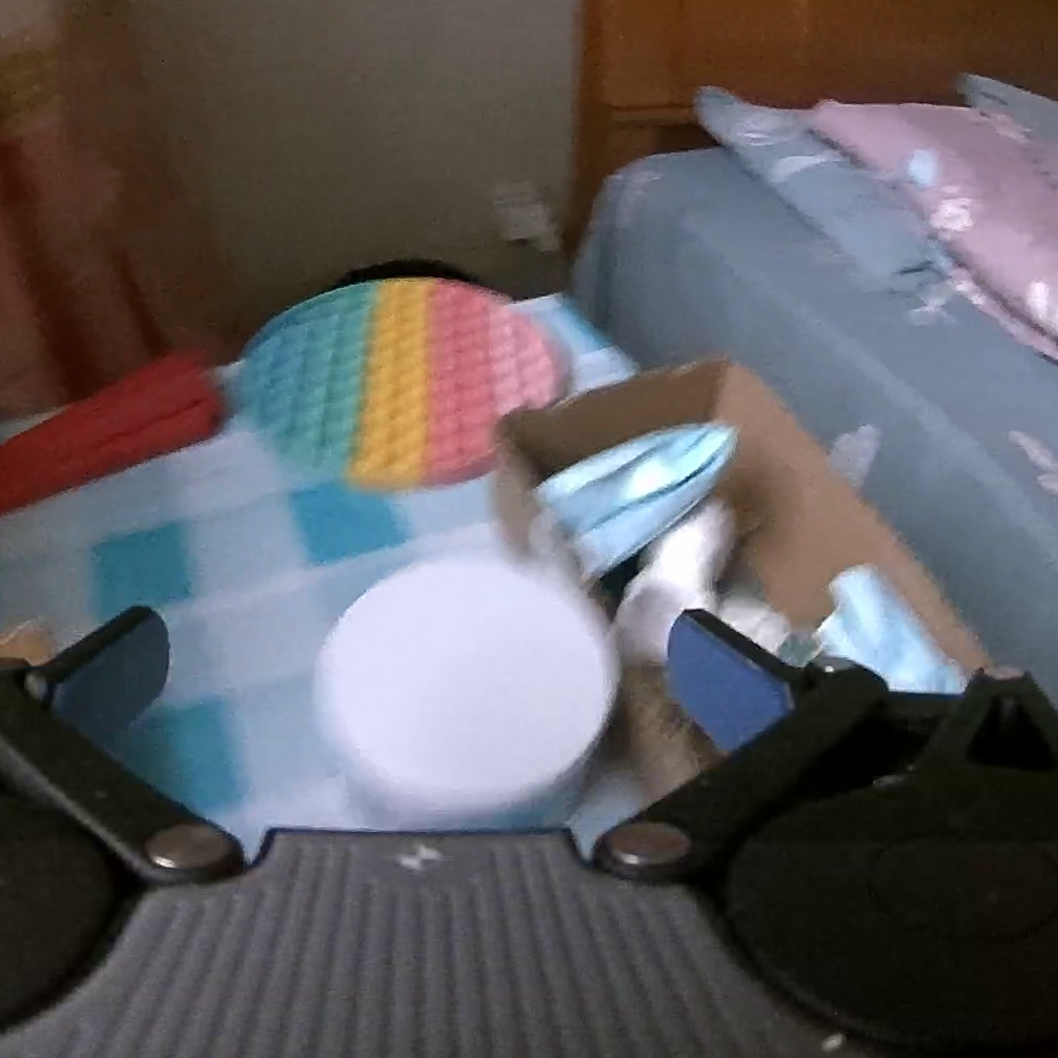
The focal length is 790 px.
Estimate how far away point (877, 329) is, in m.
0.72
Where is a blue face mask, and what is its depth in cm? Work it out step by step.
Location: (628, 494)
Opposite edges: (622, 443), (673, 525)
Size in the image = √((673 - 622)² + (525 - 443)²) = 97 px
Real size ≈ 3.9 cm
Depth = focal length · real size / size in the image = 790 · 3.9 / 97 = 31.8 cm
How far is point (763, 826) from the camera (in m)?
0.06
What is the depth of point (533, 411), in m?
0.35
